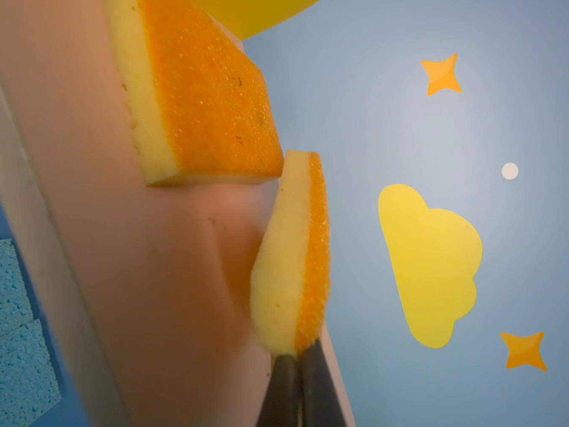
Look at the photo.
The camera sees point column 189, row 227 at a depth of 109 millimeters.
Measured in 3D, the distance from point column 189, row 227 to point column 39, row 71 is 60 millimeters.
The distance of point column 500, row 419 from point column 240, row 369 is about 563 millimeters.
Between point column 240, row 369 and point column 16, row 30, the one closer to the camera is point column 16, row 30.
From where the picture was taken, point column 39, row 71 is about 67 millimeters away.
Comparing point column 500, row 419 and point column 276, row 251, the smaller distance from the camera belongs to point column 276, row 251.
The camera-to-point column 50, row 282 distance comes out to 70 millimeters.
